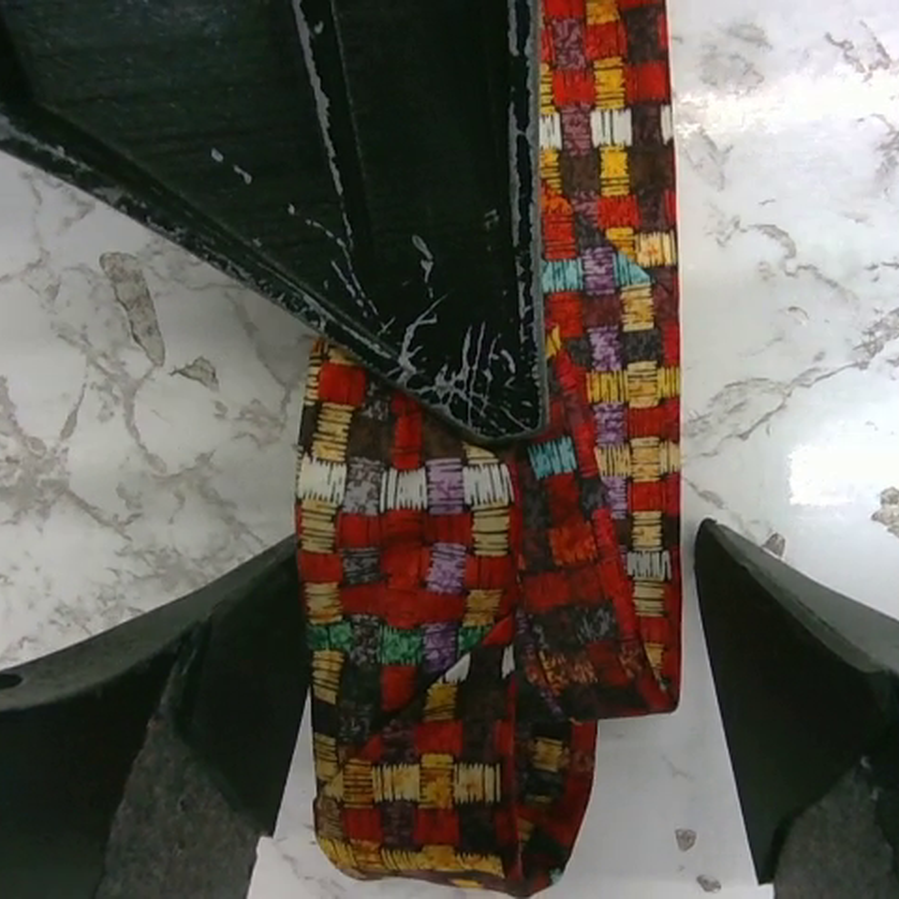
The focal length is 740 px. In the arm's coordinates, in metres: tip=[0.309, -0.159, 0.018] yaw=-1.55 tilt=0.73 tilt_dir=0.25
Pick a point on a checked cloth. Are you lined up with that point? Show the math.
Checked cloth: at (493, 590)
Where the gripper would land if lowered straight down: (510, 544)
Offset right in the picture ≈ 0.004 m
Offset up in the picture ≈ 0.002 m
Picture right, in the arm's axes = (cos(yaw), sin(yaw)) = (cos(-1.55), sin(-1.55)) = (0.021, -1.000)
Picture up, in the arm's axes = (-sin(yaw), cos(yaw)) = (1.000, 0.021)
Move = offset right · picture right + offset up · picture up = 0.004 · (0.021, -1.000) + 0.002 · (1.000, 0.021) = (0.002, -0.004) m
New position = tip + move = (0.309, -0.159) + (0.002, -0.004) = (0.311, -0.163) m
Distance to move = √(0.002² + (-0.004)²) = 0.004 m
Lined up (within 0.02 m)? 0.004 < 0.02, so yes
